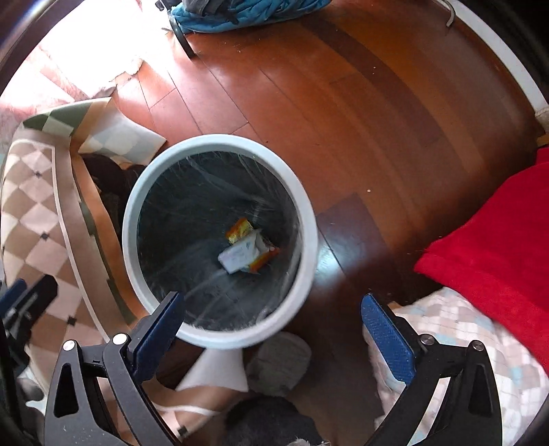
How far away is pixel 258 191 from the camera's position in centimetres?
36.1

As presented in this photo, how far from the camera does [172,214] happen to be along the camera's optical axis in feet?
0.986

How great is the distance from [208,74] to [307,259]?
2.103 ft

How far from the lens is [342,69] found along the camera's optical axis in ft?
1.450

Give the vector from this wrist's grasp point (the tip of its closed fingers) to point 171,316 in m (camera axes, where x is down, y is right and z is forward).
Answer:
(0.003, -0.049, -0.043)

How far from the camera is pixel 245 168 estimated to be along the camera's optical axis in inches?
10.10

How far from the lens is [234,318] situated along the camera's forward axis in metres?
0.259

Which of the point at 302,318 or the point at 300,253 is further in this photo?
the point at 302,318

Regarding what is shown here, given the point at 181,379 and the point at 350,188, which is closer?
the point at 181,379

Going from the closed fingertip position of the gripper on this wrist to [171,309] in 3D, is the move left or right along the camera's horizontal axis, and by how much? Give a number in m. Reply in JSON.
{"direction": "left", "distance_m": 0.049}

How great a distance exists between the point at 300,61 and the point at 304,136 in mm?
265

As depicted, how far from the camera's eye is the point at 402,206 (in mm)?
429

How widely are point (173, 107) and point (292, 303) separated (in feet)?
2.102

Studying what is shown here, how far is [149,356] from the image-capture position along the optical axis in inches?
2.46

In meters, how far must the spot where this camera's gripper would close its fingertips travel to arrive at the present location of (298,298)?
0.074

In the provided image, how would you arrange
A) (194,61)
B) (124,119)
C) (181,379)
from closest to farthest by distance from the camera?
(181,379) < (124,119) < (194,61)

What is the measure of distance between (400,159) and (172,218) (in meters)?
0.509

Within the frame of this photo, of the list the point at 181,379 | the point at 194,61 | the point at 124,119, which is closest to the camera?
the point at 181,379

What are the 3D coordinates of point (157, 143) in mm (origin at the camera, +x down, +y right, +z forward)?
(-249, -324, 491)

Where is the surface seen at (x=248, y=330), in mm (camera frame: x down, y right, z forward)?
(107, -27, 214)

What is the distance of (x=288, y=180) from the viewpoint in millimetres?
198

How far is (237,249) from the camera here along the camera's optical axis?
0.411 meters

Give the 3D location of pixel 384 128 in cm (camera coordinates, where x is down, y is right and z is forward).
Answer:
(-26.3, 27.8, 43.2)

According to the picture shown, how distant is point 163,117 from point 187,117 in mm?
96

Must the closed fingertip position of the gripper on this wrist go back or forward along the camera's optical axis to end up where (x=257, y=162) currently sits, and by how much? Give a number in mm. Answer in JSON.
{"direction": "forward", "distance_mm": 91}

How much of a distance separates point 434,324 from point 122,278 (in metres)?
0.440

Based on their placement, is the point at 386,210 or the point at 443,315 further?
the point at 386,210
